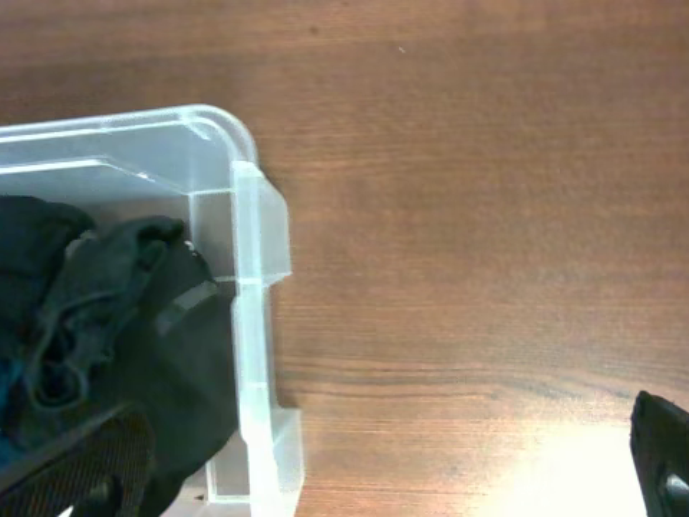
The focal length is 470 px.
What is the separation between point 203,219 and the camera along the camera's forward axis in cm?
37.3

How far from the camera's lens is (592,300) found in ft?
1.089

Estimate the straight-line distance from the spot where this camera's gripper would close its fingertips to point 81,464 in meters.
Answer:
0.051

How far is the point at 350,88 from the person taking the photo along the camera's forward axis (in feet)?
1.184

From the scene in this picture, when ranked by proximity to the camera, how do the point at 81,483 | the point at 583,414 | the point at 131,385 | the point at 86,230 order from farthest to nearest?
the point at 86,230
the point at 583,414
the point at 131,385
the point at 81,483

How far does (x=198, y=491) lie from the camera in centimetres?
37.0

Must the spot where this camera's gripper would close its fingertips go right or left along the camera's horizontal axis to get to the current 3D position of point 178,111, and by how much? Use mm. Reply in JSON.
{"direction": "left", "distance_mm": 88}

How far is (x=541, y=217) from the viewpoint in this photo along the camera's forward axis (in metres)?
0.338

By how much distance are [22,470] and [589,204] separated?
0.356 meters

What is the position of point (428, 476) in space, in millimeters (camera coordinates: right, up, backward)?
(64, -164, -347)

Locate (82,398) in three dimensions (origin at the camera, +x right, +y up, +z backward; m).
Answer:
(-0.162, -0.087, -0.298)

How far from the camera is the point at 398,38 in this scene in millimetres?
356

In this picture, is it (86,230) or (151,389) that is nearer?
(151,389)

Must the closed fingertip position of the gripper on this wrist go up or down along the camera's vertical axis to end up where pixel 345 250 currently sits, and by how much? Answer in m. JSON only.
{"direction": "up", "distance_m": 0.041}

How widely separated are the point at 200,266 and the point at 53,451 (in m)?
0.268

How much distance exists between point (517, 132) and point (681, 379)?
217 millimetres

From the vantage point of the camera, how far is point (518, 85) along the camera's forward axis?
342 mm

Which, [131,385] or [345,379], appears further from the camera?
[345,379]

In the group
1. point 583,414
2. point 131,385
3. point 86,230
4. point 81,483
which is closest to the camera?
point 81,483

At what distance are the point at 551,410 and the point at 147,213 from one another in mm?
347

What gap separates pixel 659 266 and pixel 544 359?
0.108 metres

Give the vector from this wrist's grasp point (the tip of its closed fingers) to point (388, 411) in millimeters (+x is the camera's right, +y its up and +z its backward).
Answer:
(28, -81, -257)

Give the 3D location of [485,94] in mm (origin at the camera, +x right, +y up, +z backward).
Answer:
(108, 125, -346)

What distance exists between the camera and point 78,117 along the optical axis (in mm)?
393

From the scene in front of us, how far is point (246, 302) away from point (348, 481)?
0.633ft

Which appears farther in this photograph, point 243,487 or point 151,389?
point 243,487

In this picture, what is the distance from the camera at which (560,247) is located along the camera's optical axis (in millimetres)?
336
